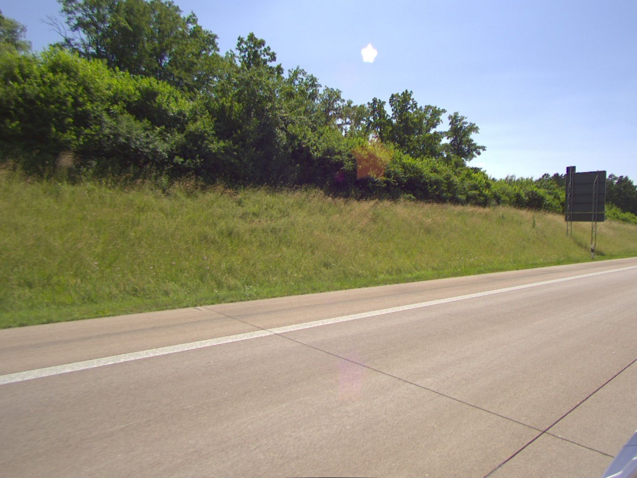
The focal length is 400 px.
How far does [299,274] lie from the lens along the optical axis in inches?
524

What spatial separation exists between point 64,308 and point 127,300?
3.80 feet

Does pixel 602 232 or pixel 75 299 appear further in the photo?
pixel 602 232

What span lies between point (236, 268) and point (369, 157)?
16051 mm

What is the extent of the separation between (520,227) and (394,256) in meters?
18.6

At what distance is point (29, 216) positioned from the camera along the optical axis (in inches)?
462

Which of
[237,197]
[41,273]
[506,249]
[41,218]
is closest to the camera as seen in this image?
[41,273]

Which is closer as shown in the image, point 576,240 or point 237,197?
point 237,197

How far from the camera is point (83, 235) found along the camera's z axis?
11.1m

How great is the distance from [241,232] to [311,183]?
8.79m

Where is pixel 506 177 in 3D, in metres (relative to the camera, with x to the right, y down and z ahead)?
(22.65, -7.10, 46.85)

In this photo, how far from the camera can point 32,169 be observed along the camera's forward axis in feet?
46.2

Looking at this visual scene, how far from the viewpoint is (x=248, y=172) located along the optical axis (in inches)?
810

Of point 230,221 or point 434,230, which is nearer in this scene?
point 230,221

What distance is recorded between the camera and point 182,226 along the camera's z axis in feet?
45.9

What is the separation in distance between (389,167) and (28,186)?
20.6 m

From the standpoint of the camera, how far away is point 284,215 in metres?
18.5

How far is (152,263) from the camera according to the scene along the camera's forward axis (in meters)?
11.5

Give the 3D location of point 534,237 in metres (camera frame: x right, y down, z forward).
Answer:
(16.33, -0.12, 29.33)

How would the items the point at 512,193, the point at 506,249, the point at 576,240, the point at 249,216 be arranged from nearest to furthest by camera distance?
the point at 249,216 → the point at 506,249 → the point at 576,240 → the point at 512,193

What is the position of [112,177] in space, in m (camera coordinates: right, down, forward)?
(-7.92, -2.26, 15.51)

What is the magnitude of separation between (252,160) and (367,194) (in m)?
7.94

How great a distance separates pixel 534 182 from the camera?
52045 millimetres
